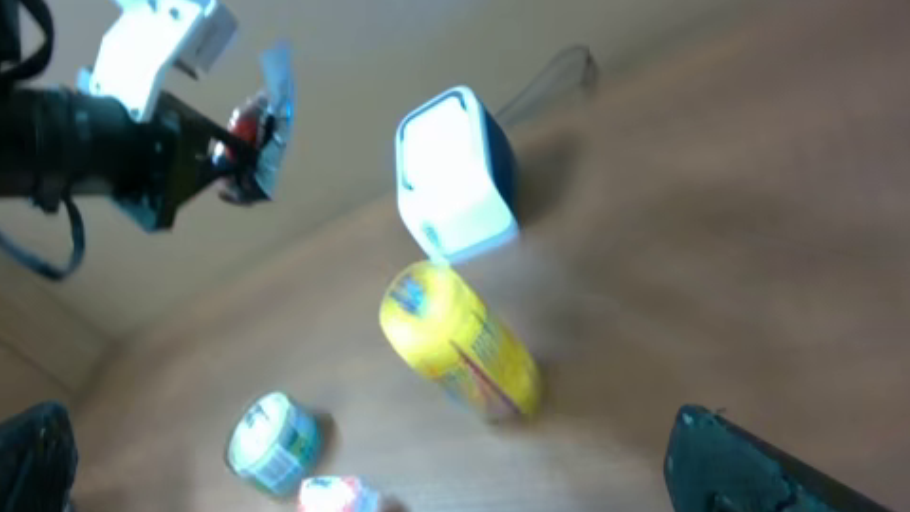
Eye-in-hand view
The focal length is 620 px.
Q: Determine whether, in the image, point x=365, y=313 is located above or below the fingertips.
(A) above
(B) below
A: A
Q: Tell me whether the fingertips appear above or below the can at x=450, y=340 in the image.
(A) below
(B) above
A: A
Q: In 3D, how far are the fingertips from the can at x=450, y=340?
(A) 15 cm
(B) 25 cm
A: B
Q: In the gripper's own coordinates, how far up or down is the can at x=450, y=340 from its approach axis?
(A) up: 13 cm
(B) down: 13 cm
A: B
